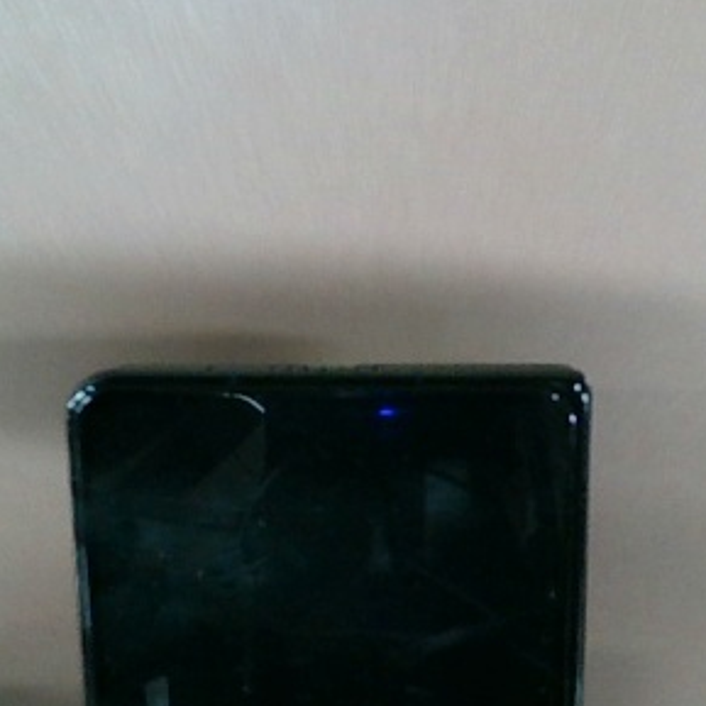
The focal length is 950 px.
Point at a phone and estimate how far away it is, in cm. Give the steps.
Position in the image: (331, 558)
Opposite edges: (86, 680), (580, 680)
Apparent size = 580 - 86 = 494 px
Actual size ≈ 6.9 cm
Distance from the camera = focal length × actual size / apparent size = 950 × 6.9 / 494 = 13.3 cm
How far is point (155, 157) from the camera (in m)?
0.150
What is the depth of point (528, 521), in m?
0.124
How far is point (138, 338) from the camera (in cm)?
15.8
